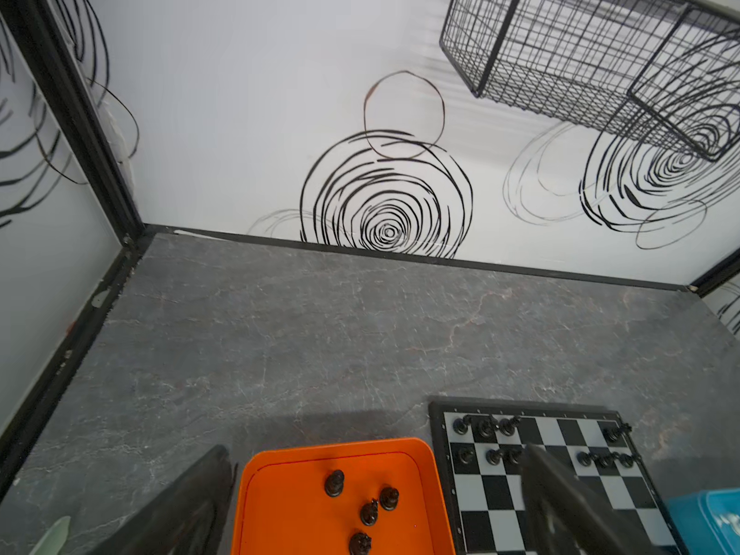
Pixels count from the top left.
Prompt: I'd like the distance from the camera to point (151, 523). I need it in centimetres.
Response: 6.5

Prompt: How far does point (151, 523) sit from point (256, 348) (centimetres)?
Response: 36.4

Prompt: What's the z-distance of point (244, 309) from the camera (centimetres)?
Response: 44.6

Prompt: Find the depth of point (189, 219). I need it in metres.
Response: 0.545

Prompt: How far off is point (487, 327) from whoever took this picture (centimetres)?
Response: 50.7

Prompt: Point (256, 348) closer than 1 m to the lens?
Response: Yes

